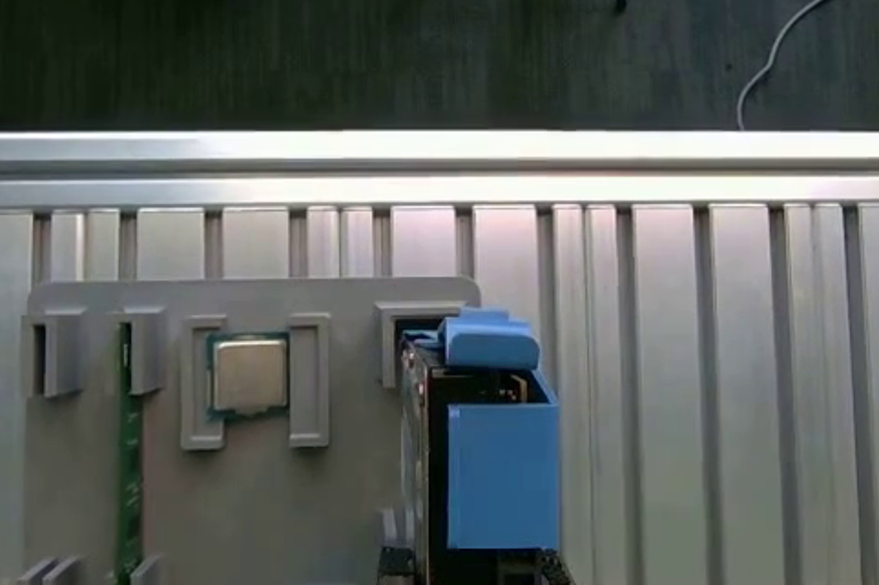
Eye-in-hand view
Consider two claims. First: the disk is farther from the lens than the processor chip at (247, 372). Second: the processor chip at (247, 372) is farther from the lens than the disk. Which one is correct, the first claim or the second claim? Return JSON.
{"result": "the second claim"}

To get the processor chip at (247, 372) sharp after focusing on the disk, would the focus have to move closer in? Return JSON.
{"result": "no"}

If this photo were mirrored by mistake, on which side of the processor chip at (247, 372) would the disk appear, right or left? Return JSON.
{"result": "left"}

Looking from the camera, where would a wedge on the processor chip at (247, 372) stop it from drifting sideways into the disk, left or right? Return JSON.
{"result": "right"}

